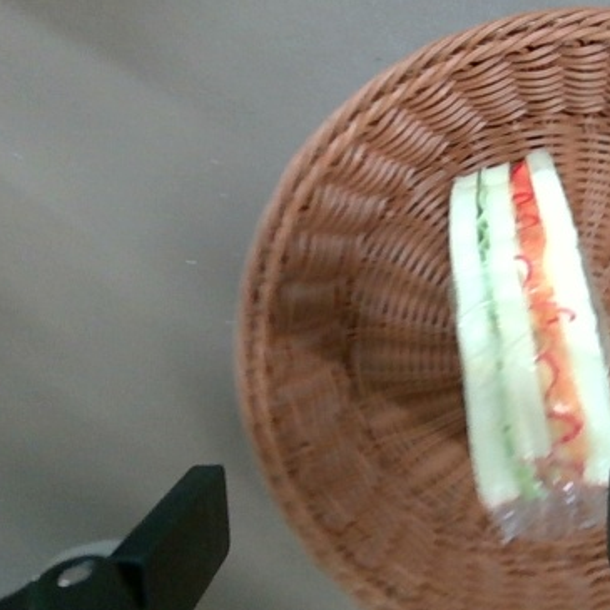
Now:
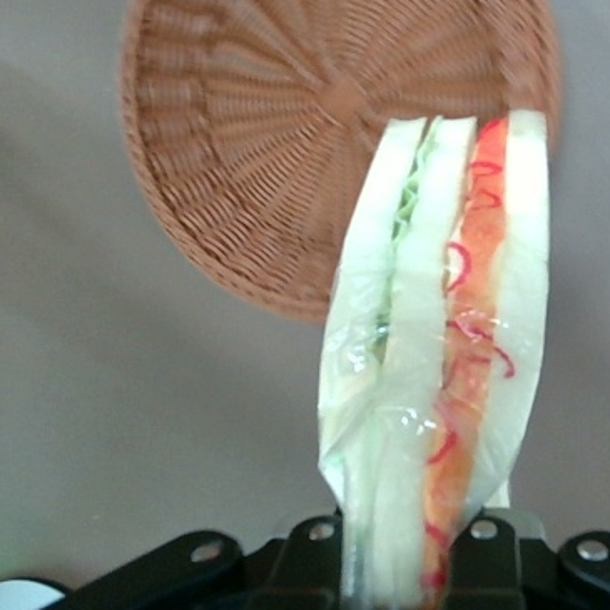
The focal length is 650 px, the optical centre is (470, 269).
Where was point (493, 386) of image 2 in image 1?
moved
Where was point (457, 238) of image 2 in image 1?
moved
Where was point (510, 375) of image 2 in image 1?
moved
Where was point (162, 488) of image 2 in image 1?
out of view
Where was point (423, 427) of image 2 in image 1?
moved
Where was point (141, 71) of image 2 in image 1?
[280, 276]
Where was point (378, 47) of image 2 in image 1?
out of view
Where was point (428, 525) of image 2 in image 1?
moved
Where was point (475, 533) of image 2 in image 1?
on the gripper
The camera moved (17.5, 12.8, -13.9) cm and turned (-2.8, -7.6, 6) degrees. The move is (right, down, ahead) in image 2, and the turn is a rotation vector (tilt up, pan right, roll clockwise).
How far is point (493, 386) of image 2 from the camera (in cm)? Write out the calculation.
Match in image 1: it moved, so can't triangulate
Depth ≈ 12.3 cm
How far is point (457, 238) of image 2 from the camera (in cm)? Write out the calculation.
Match in image 1: it moved, so can't triangulate
Depth ≈ 13.8 cm
